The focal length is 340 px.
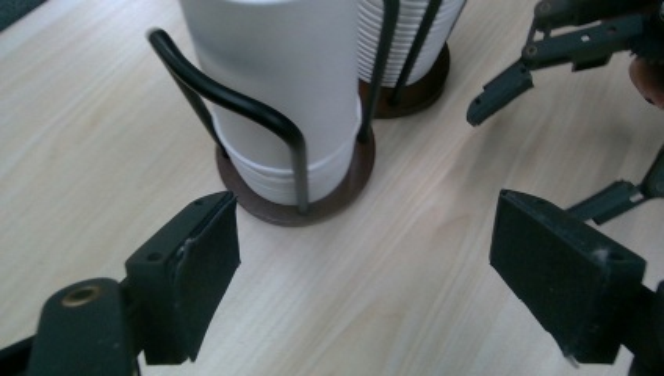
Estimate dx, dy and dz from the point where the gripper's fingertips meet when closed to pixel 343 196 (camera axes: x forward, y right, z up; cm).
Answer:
(10.6, -0.2, 0.2)

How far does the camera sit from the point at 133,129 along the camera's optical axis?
24.1cm

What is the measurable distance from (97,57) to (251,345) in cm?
24.2

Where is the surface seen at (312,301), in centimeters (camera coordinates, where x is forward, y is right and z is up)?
(20.8, -1.2, -6.9)

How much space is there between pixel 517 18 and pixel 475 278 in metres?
0.23

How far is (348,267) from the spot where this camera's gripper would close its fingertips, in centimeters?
11.1

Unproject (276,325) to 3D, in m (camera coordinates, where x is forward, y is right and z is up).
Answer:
(0.203, -0.033, -0.082)

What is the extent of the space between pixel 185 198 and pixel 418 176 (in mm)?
159

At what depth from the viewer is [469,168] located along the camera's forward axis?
0.24m

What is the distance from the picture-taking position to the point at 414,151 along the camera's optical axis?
0.803 ft

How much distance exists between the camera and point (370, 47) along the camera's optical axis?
0.719 ft

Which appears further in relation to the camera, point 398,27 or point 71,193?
point 71,193

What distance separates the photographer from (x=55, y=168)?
0.23 meters

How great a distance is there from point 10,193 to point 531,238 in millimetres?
294

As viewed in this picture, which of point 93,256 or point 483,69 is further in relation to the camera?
point 483,69

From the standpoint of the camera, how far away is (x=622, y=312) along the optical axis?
0.06m

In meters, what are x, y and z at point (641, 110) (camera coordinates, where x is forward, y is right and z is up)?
(0.267, 0.244, 0.062)

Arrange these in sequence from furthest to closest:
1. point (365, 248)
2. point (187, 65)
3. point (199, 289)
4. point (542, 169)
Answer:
1. point (542, 169)
2. point (365, 248)
3. point (187, 65)
4. point (199, 289)

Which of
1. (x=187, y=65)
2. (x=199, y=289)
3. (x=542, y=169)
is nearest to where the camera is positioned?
(x=199, y=289)

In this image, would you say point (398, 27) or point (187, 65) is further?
point (398, 27)

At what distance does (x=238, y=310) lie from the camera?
204 millimetres

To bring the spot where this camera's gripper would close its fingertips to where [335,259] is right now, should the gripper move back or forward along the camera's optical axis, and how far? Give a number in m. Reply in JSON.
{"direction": "forward", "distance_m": 0.104}

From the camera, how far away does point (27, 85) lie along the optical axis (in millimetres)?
247

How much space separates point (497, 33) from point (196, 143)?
0.848ft

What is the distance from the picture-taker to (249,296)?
207 mm

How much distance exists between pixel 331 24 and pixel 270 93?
0.099 ft

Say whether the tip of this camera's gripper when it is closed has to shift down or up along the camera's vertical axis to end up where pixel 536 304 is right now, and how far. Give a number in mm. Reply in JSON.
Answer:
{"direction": "down", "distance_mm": 19}
